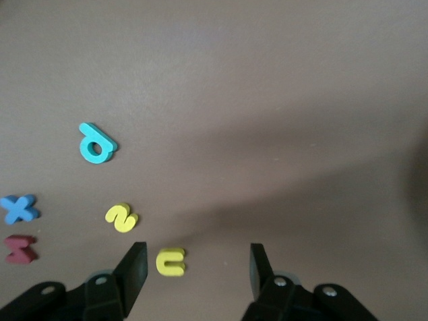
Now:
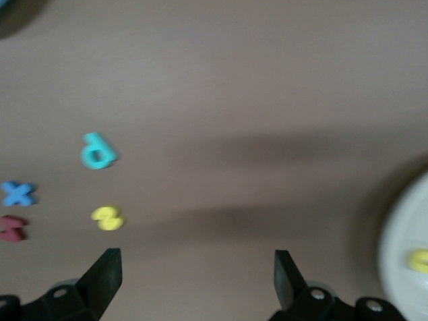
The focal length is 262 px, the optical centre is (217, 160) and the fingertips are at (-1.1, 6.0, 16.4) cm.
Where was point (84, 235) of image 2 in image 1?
[100, 241]
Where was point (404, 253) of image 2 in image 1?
out of view
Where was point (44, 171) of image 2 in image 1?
[42, 178]
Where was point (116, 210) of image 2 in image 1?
[129, 207]
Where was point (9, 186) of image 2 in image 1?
[7, 201]
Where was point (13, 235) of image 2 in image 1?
[22, 256]
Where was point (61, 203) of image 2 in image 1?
[68, 211]
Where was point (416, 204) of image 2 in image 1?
out of view
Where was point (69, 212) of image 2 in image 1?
[78, 218]
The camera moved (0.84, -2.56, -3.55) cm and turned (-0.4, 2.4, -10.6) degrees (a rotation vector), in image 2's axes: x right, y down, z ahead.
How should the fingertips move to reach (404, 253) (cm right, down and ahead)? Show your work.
In image 1: out of view, so can't triangulate
Estimated depth ~ 25.6 cm
Right of the camera ~ 18.5 cm
Down from the camera ~ 9.2 cm
From the fingertips = (right, down, depth) - fingertips = (18.5, 9.2, 25.6) - (-1.1, 6.0, 16.4) = (19.6, 3.2, 9.2) cm
Would the fingertips close on that exact spot? no
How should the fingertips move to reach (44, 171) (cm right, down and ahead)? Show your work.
In image 1: (42, 178)
Lens distortion: small
Without the rotation = (42, 178) rotated by (0.4, -2.4, 10.6) degrees = (26, 142)
Shift in y = 142 - 171 = -29 px
Pixels from centre = 142 - 160 = -18 px
Depth = (focal length * move down - pixels from centre * move ahead) / shift = (262 * (-2.56) - (-18) * (-3.55)) / (-29) = (-670.72 - 63.9) / (-29) = -734.62 / (-29) = 25.3 cm
Right of the camera ~ -17.0 cm
Down from the camera ~ 1.1 cm
From the fingertips = (right, down, depth) - fingertips = (-17.0, 1.1, 25.3) - (-1.1, 6.0, 16.4) = (-15.9, -4.9, 8.9) cm
Would the fingertips close on that exact spot? no
